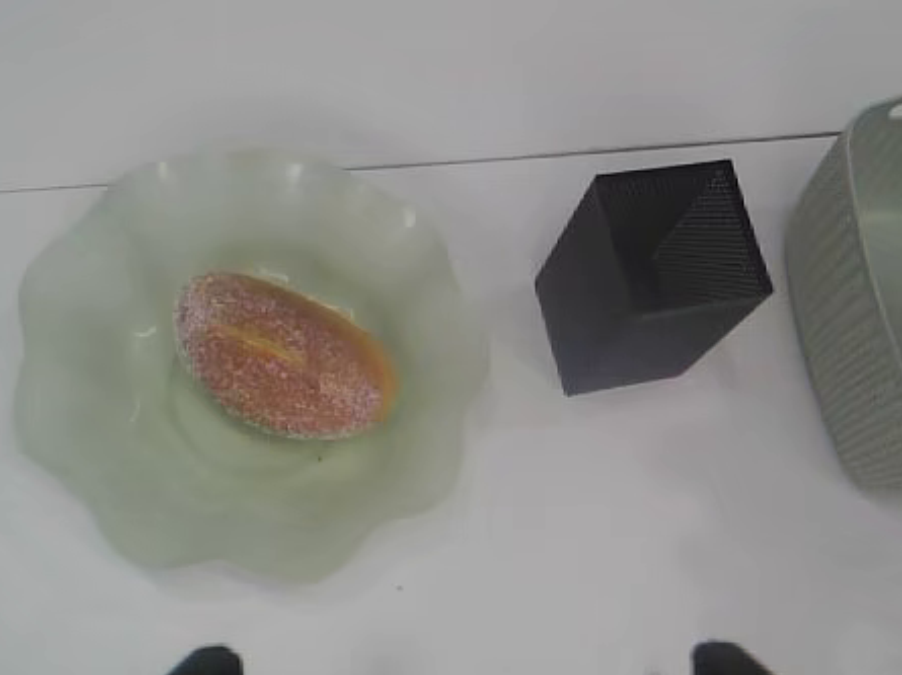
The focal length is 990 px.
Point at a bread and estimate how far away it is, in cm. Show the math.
Location: (278, 359)
Edge pixels: (175, 313), (390, 412)
Span in pixels = √((390 − 175)² + (412 − 313)²) = 237 px
Actual span ≈ 11.4 cm
Distance = focal length × actual span ÷ span in pixels = 990 × 11.4 ÷ 237 = 47.6 cm
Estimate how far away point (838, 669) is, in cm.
52.8
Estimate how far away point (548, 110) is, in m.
0.600
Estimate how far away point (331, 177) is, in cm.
50.4
